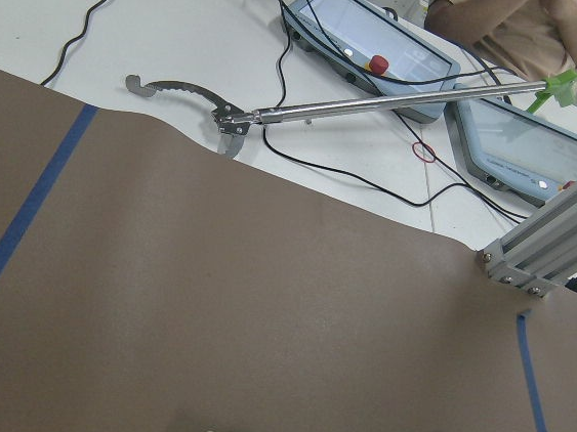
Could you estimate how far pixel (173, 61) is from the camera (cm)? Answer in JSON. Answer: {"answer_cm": 61.5}
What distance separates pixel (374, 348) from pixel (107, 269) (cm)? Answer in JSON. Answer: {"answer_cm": 19.1}
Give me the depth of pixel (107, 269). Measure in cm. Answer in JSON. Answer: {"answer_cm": 29.4}
